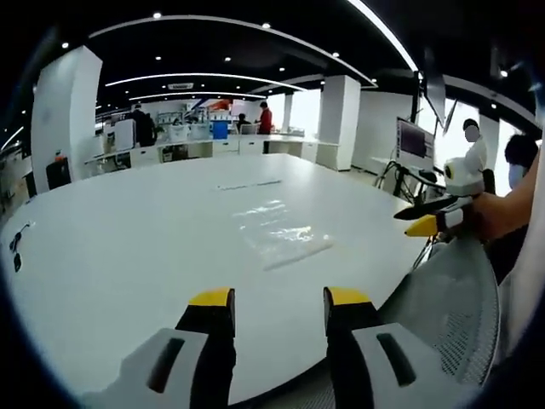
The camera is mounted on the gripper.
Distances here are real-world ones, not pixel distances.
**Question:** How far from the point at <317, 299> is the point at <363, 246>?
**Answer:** 19.5 cm.

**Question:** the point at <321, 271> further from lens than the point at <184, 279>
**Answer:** Yes.

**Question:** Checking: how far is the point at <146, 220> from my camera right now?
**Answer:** 38.3 cm.

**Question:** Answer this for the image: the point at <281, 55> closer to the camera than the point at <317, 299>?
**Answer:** No.

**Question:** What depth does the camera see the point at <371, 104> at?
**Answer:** 404.0 cm.

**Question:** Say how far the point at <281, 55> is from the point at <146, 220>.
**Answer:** 486.8 cm.

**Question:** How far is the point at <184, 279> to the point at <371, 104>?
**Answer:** 559.9 cm.

